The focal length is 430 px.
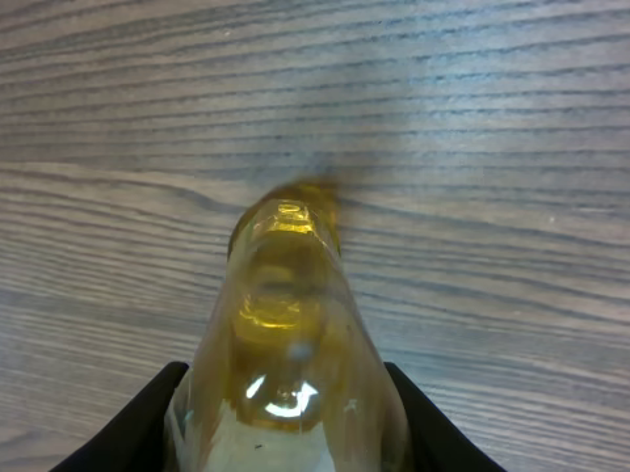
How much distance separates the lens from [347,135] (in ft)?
0.610

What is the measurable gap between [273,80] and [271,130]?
0.83 inches

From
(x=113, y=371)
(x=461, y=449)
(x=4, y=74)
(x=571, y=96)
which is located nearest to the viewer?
(x=461, y=449)

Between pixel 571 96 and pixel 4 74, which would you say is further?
pixel 4 74

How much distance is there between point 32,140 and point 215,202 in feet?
0.331

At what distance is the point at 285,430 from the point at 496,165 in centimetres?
15.4

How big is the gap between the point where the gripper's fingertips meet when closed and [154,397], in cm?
2.9

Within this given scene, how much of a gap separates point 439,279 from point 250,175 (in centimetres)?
9.7

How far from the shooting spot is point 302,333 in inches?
3.06

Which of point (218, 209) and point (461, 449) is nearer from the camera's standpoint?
point (461, 449)

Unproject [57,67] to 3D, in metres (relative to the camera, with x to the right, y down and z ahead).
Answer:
(-0.123, -0.081, 0.193)

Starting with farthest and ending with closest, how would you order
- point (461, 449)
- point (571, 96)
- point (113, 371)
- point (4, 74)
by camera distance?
1. point (113, 371)
2. point (4, 74)
3. point (571, 96)
4. point (461, 449)

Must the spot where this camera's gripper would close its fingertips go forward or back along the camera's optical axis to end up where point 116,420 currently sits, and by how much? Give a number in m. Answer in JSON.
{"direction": "back", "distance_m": 0.030}

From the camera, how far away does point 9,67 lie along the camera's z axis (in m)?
0.196

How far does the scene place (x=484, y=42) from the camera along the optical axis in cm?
17.2

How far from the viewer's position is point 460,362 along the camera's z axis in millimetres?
203

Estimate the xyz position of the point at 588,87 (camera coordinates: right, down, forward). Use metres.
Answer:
(0.105, -0.057, 0.172)

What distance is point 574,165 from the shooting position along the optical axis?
17.9 centimetres

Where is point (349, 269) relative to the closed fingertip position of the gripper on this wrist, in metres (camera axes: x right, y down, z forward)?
(0.025, -0.019, 0.104)

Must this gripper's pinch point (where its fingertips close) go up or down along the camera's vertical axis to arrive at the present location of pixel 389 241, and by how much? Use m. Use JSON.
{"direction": "up", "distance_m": 0.031}

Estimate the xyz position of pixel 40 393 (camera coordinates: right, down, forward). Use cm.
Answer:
(-16.2, 9.4, 23.7)

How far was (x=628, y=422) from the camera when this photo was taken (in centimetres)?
20.0

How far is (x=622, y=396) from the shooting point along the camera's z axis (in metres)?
0.198

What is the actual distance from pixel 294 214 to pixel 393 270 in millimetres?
52

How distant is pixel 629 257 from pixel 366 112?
123mm

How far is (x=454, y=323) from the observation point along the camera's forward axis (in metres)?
0.199
